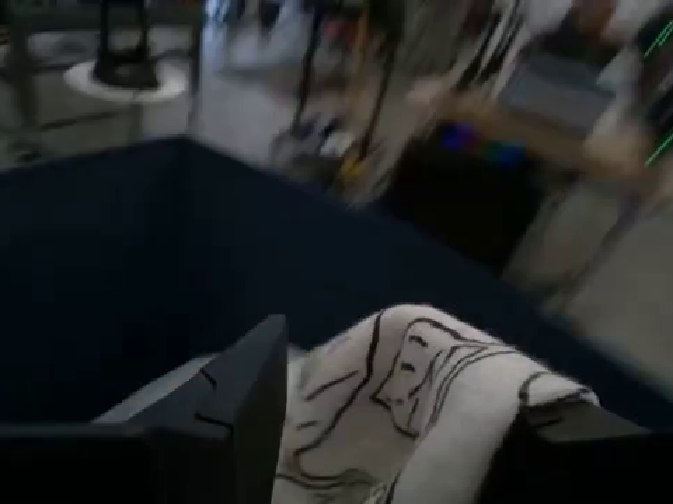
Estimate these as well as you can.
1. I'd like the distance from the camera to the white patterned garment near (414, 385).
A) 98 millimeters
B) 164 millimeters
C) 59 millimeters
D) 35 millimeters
A) 98 millimeters
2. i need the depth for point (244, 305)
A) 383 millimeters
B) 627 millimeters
A) 383 millimeters
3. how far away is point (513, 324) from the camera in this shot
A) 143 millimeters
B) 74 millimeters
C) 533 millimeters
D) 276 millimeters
D) 276 millimeters
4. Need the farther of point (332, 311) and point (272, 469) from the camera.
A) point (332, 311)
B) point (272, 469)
A) point (332, 311)
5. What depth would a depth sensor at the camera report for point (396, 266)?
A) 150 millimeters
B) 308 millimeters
B) 308 millimeters
